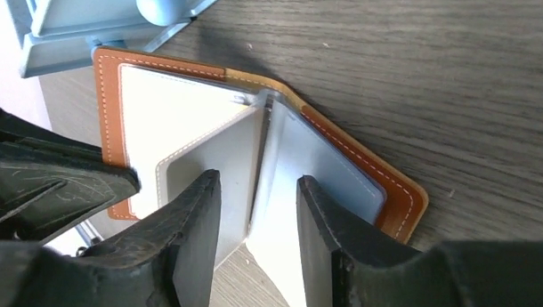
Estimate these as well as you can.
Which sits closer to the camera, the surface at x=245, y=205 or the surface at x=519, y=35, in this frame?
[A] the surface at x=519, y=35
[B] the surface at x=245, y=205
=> A
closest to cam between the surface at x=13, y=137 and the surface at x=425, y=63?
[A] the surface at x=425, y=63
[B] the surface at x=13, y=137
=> A
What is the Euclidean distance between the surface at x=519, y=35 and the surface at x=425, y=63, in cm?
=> 2.5 cm
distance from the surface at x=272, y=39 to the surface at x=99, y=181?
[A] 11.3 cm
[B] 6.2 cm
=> A
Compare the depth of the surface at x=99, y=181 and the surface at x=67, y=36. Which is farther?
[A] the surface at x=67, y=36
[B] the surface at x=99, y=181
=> B
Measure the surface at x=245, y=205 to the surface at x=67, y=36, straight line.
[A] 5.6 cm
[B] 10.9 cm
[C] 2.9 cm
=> B
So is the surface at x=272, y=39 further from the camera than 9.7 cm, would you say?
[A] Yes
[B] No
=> A
